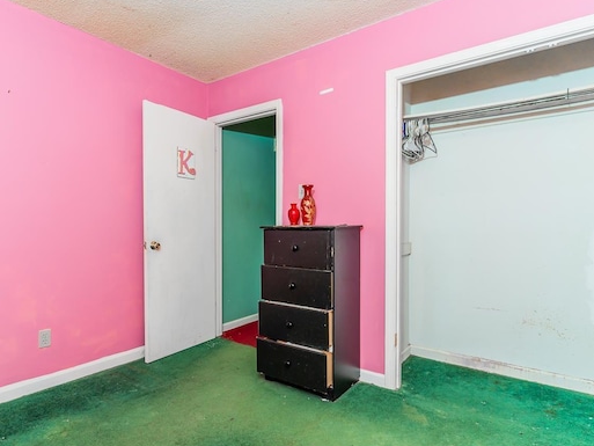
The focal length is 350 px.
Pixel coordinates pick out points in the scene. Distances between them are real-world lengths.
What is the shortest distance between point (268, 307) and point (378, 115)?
146 centimetres

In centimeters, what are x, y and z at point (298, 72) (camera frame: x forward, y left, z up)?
(271, 0, 115)

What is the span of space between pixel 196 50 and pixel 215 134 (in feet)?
2.50

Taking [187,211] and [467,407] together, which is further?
[187,211]

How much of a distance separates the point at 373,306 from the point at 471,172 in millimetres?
1249

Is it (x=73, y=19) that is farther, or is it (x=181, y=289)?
(x=181, y=289)

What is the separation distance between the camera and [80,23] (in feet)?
7.43

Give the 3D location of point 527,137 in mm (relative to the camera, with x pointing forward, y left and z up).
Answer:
(2485, -1549, 579)

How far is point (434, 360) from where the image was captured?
280 cm

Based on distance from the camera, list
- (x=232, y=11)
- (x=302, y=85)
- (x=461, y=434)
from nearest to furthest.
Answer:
(x=461, y=434)
(x=232, y=11)
(x=302, y=85)

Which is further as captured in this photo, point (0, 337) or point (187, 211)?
point (187, 211)

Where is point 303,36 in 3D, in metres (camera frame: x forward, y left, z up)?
(2.50, -0.04, 1.31)

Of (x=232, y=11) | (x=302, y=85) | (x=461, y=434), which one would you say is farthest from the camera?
(x=302, y=85)

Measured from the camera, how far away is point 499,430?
1.86 metres

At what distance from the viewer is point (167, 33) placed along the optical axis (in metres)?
2.41

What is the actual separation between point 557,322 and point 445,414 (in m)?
1.06

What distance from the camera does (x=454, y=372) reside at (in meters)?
2.58

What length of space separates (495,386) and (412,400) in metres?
0.63

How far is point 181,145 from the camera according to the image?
285 centimetres

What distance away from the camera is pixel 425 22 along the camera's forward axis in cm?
220

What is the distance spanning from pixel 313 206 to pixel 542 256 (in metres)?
1.57

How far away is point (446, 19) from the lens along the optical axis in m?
2.14

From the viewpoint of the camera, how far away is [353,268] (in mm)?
2369
